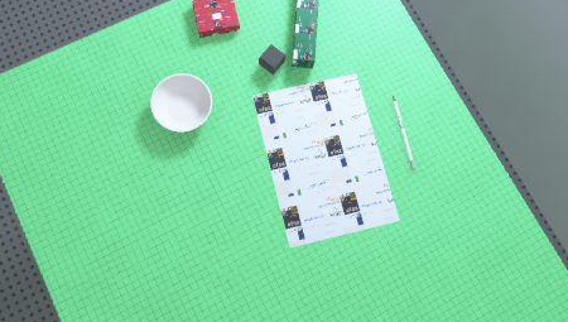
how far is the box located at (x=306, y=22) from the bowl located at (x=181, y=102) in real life 0.29m.
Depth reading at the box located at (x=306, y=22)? 1.29m.
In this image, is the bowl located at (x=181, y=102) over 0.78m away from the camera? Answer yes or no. Yes.
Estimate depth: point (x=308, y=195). 1.25m.
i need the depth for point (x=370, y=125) 1.29m.
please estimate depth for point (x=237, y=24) 1.29m.
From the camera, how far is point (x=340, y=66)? 1.32m.
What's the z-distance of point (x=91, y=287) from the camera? 1.19m.
